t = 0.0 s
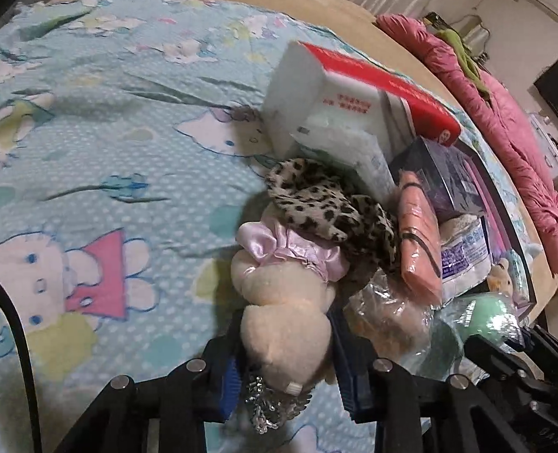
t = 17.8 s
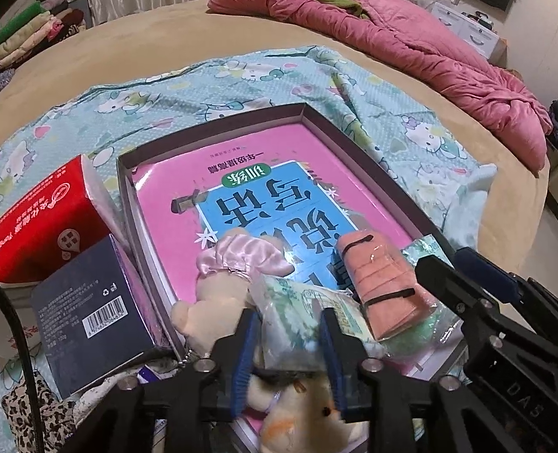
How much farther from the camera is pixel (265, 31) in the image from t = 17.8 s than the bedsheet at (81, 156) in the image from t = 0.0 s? 18.0 inches
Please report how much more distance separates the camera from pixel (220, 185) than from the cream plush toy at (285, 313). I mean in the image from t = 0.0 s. approx. 2.6 inches
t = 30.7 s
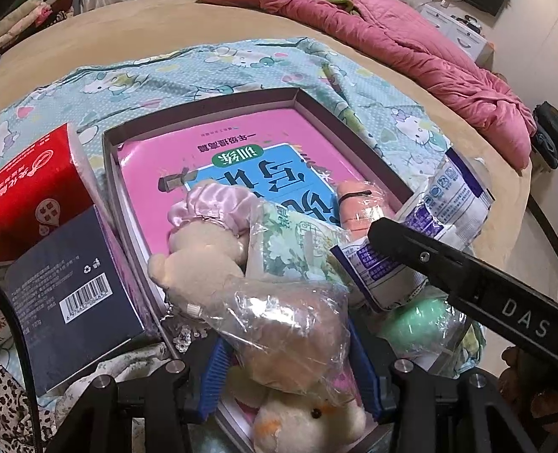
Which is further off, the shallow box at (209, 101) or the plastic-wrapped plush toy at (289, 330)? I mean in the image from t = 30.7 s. the shallow box
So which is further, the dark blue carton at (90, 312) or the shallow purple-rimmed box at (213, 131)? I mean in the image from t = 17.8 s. the shallow purple-rimmed box
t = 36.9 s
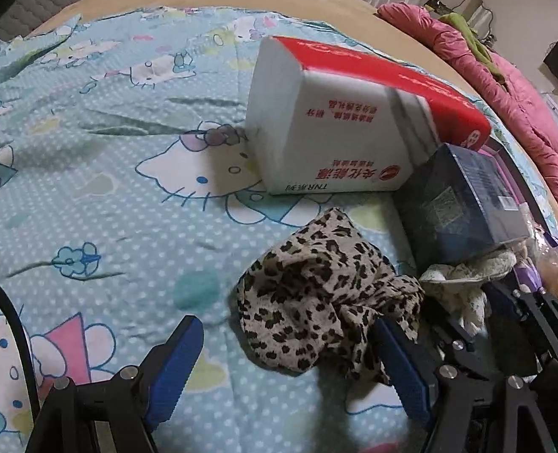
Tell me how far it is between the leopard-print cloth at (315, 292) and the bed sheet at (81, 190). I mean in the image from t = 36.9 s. approx. 5.7 inches
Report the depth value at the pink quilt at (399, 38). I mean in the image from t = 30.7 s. approx. 20.6 inches
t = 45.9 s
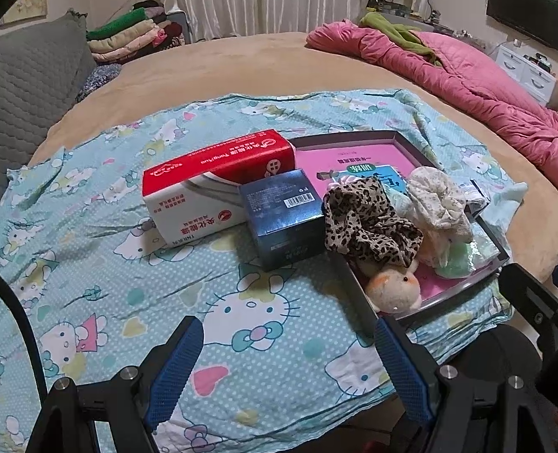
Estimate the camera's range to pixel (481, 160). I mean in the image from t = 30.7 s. approx. 11.5 inches
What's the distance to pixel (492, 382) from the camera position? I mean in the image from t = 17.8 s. approx. 2.3 inches
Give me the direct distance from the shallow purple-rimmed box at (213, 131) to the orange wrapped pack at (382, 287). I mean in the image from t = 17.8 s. approx. 8.7 inches
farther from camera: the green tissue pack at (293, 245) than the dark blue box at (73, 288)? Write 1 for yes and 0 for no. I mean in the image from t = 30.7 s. 1
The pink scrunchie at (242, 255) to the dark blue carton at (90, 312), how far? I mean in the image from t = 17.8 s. approx. 3.9 inches
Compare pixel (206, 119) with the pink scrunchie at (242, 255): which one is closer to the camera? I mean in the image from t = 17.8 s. the pink scrunchie at (242, 255)
